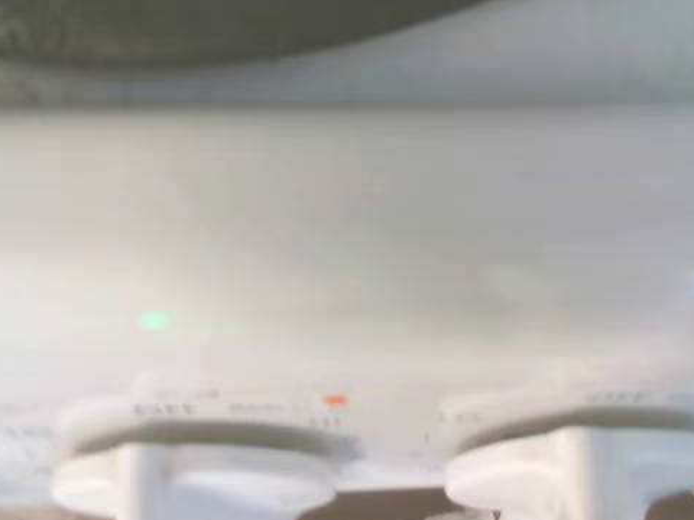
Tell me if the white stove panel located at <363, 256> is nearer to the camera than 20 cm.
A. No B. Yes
B. Yes
